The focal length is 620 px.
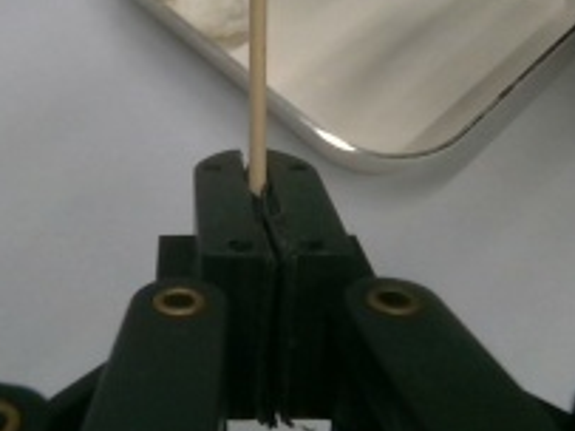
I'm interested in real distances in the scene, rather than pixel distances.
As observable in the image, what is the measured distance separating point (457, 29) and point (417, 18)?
0.049 feet

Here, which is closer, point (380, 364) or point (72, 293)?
point (380, 364)

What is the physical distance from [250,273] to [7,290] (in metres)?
0.111

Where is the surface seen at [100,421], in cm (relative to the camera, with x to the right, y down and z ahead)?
(-1.7, 1.8, 5.4)

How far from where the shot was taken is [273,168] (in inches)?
3.96

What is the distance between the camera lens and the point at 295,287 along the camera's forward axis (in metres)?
0.077

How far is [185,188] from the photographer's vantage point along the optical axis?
7.36 inches

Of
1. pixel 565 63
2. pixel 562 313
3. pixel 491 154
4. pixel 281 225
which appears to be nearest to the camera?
pixel 281 225

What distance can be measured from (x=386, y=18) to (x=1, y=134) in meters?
0.147

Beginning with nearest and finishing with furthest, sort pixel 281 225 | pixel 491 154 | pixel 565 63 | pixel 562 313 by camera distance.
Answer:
pixel 281 225 → pixel 562 313 → pixel 491 154 → pixel 565 63

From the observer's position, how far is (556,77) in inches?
9.23

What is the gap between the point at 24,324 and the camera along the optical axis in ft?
0.519

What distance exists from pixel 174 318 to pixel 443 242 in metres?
0.137

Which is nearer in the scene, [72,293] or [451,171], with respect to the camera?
[72,293]

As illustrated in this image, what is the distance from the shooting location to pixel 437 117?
0.215m

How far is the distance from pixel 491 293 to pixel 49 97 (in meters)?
0.149

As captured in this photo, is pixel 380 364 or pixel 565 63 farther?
pixel 565 63

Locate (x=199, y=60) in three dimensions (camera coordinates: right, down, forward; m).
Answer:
(-0.031, -0.055, 0.213)

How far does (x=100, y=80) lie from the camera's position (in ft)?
0.663

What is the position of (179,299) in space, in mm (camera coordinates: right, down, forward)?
(-13, 10, 74)

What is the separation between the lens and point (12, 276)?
0.164 meters

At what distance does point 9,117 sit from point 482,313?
15.5cm

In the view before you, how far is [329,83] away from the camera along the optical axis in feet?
0.707
